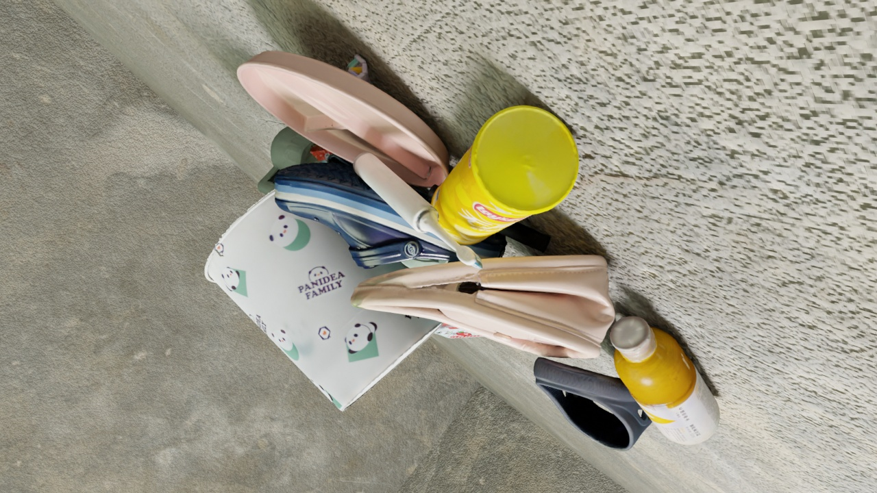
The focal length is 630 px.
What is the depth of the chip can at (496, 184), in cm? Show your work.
Opposite edges: (431, 202), (574, 138)
Real size across the view ≈ 12.5 cm
Size in the image = √((574 − 431)² + (202 − 138)²) = 157 px
Distance = focal length × real size ÷ size in the image = 630 × 12.5 ÷ 157 = 50.2 cm
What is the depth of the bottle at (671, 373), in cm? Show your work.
Opposite edges: (621, 317), (704, 441)
Real size across the view ≈ 14.9 cm
Size in the image = √((704 − 621)² + (441 − 317)²) = 149 px
Distance = focal length × real size ÷ size in the image = 630 × 14.9 ÷ 149 = 63.0 cm
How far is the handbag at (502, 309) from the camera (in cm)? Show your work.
Opposite edges: (351, 303), (612, 303)
Real size across the view ≈ 25.4 cm
Size in the image = 612 − 351 = 261 px
Distance = focal length × real size ÷ size in the image = 630 × 25.4 ÷ 261 = 61.3 cm
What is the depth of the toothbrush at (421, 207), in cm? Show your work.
Opposite edges: (358, 156), (478, 269)
Real size across the view ≈ 14.7 cm
Size in the image = √((478 − 358)² + (269 − 156)²) = 165 px
Distance = focal length × real size ÷ size in the image = 630 × 14.7 ÷ 165 = 56.1 cm
